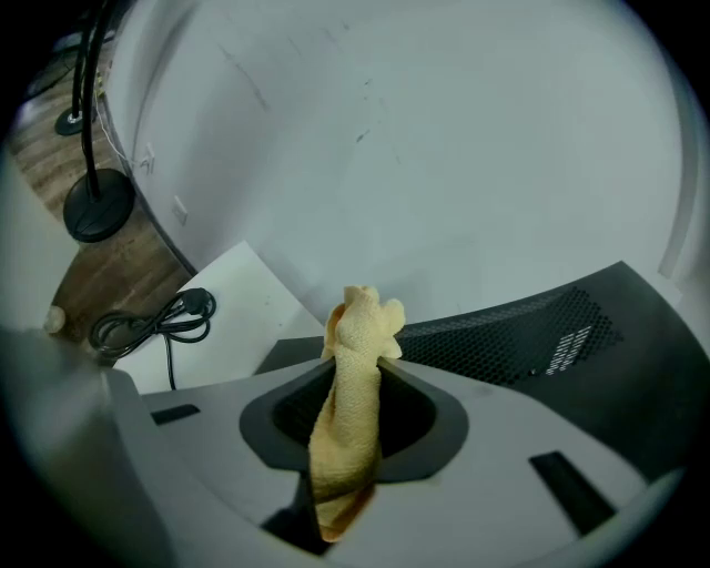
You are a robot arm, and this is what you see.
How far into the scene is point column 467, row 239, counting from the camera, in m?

0.298 m from the camera.

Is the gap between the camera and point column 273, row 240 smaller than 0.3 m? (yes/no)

no

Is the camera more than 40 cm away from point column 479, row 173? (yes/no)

no

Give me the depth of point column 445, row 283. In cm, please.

About 36.7 cm.

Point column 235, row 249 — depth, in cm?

That's 27.5 cm.

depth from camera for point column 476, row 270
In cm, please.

The depth is 33.0 cm.

